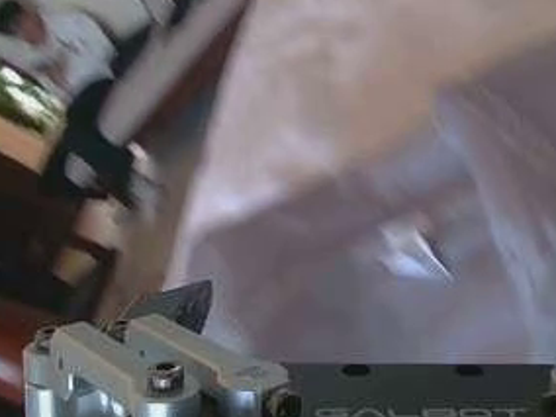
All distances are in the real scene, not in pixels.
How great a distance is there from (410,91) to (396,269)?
196 millimetres

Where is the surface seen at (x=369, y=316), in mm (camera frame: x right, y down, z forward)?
(47, 54, 395)

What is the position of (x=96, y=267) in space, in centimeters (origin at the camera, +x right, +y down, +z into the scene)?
(-86.4, 27.3, 386.1)

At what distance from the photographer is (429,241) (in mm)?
381

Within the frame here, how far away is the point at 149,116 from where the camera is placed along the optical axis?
3.748 meters

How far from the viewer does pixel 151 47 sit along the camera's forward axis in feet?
12.268

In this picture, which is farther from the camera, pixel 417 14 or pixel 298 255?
pixel 417 14

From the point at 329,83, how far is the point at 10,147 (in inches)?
199.63

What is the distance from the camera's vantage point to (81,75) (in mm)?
4177

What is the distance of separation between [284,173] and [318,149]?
0.044 meters

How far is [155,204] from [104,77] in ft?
2.732

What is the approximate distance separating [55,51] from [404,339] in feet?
13.515

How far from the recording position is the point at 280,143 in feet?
2.275

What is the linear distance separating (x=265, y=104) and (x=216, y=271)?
397 mm

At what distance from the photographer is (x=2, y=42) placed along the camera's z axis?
4.493 metres

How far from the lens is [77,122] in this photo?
152.38 inches

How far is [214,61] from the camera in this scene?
3435 millimetres

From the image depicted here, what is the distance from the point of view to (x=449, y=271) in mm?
369

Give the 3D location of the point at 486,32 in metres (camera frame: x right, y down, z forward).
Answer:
(0.140, -0.118, 0.496)
